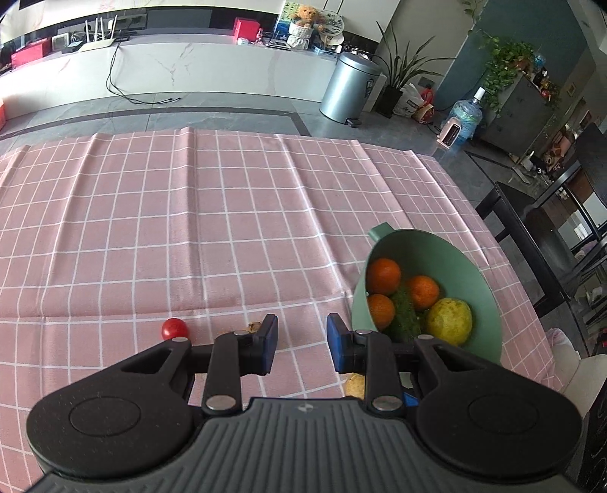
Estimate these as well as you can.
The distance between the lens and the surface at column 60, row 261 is 238 millimeters.
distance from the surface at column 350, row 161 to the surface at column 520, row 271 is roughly 1563 millimeters
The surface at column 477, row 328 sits 302 millimeters from the camera.
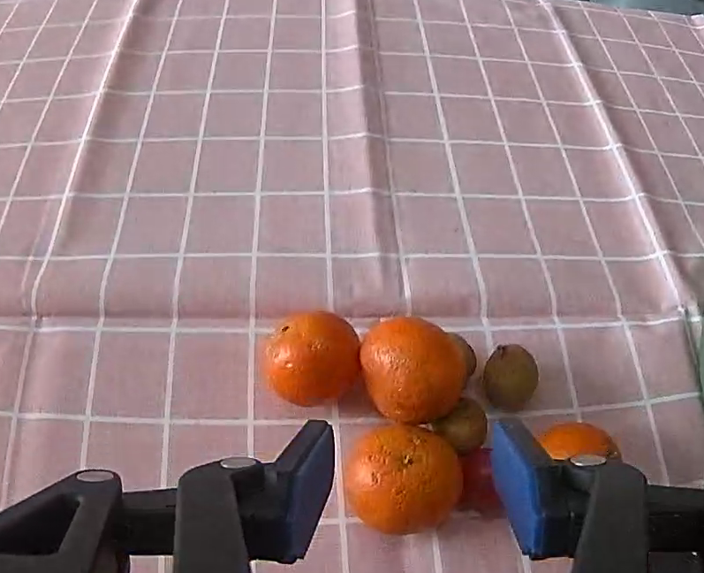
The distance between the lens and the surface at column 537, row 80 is 454 millimeters.
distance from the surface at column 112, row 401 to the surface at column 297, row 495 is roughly 210 millimeters
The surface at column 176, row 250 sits 341 millimeters from the camera.
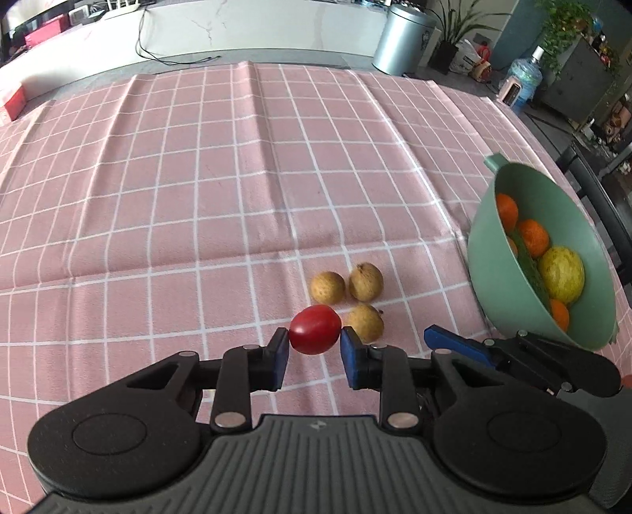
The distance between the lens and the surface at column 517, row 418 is 52 millimeters.
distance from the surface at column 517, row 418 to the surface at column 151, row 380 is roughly 102 millimeters
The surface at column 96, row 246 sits 194 millimeters from the camera.
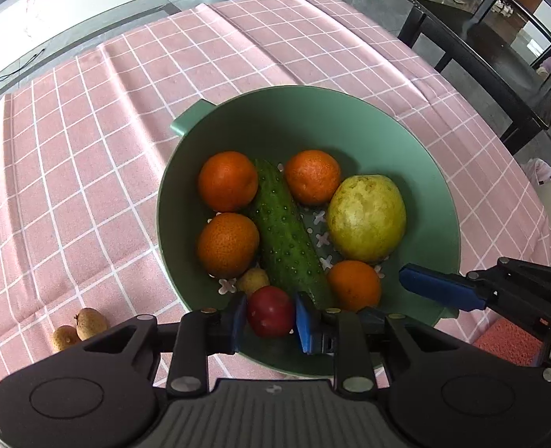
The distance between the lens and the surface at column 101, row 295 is 200 millimeters.
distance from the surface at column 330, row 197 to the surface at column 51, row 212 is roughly 256 millimeters
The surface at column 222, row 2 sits 382 millimeters from the camera.
